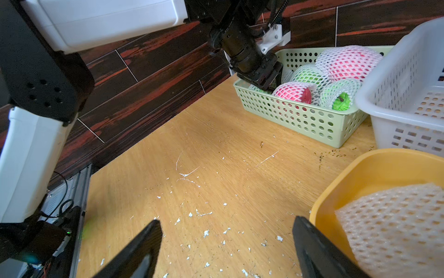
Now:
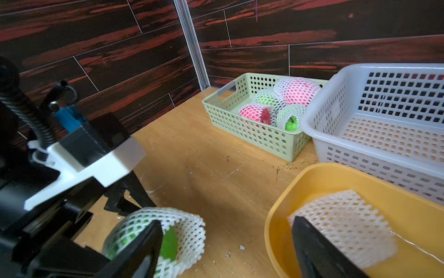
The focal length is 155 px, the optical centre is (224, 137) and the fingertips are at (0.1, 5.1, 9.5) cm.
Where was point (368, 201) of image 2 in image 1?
out of view
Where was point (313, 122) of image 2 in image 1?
[373, 98]
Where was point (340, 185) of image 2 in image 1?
[413, 177]
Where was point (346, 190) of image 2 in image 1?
[424, 184]
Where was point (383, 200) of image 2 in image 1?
out of view
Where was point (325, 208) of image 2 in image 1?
[391, 204]
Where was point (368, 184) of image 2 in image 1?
out of view
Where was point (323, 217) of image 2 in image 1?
[389, 216]
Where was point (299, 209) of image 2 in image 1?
[352, 202]
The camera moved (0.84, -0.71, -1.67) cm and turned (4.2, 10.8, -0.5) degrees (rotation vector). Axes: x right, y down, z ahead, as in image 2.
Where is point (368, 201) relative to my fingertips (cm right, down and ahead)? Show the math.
Match in image 1: out of view, so can't triangulate
Estimated depth: about 21.1 cm
Right of the camera: about 19.6 cm
Down from the camera: about 8.1 cm
From the fingertips = (right, down, depth) - fingertips = (19.6, 8.1, 21.1) - (0.1, 5.1, 9.5) = (19.5, 3.0, 11.6) cm
If I closed now, would that point be between the fingertips? no
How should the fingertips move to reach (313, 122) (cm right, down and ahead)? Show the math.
Match in image 1: (373, 98)
Lens distortion: small
With the camera's turn undone = (373, 98) rotated by (-4.2, -10.8, 0.5) degrees = (324, 115)
Disparity in x = 324 - 313 = 11 px
Pixels from centre = 324 - 224 = 100 px
Depth = (focal length * move right - pixels from centre * move ahead) / disparity = (155 * 0.84 - 100 * (-1.67)) / 11 = (130.2 - (-167)) / 11 = 297.2 / 11 = 27.0 cm
Right of the camera: about 15.4 cm
Down from the camera: about -2.5 cm
From the fingertips = (right, down, depth) - fingertips = (15.4, -2.5, 27.0) - (0.1, 5.1, 9.5) = (15.3, -7.6, 17.5) cm
If I closed now, would that point be between the fingertips? no
